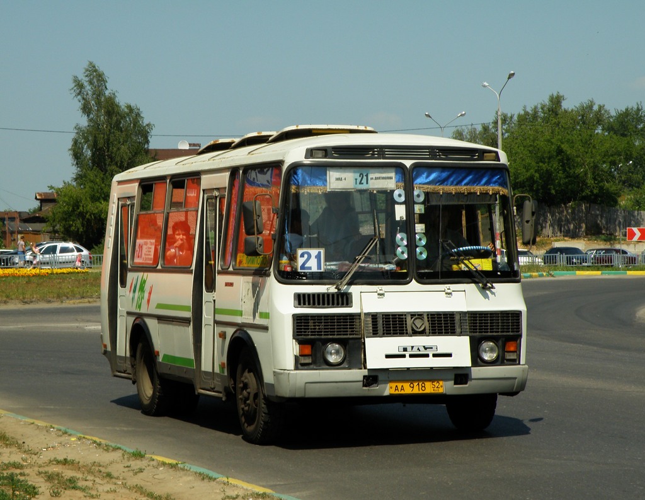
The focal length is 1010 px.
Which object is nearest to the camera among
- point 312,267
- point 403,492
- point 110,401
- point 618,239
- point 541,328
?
point 403,492

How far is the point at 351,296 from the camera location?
8.59 metres

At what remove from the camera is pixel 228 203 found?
989cm

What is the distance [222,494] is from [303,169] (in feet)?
10.3

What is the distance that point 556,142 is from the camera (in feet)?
243

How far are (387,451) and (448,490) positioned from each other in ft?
5.50

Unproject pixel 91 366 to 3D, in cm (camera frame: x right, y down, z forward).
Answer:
(-377, 189, 1652)

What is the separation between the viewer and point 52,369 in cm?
1603

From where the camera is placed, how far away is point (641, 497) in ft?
22.4

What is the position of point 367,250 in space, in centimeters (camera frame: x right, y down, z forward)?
(39, 0, 876)

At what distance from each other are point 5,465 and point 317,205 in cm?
328

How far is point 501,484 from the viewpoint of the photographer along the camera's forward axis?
23.8 feet

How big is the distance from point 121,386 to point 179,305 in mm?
3903

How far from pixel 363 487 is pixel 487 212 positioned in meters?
3.16

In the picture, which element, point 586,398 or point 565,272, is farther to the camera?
point 565,272

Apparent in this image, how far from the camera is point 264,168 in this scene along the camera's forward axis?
30.4 feet

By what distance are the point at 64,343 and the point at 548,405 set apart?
11576 mm

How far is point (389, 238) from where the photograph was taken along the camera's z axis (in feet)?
29.0

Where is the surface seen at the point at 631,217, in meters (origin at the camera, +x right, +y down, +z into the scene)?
(22.76, -2.37, 74.69)

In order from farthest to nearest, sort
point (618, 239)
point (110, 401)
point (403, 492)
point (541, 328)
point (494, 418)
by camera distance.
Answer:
point (618, 239), point (541, 328), point (110, 401), point (494, 418), point (403, 492)

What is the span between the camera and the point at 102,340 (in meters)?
12.9

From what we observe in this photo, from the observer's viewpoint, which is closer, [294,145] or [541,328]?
[294,145]
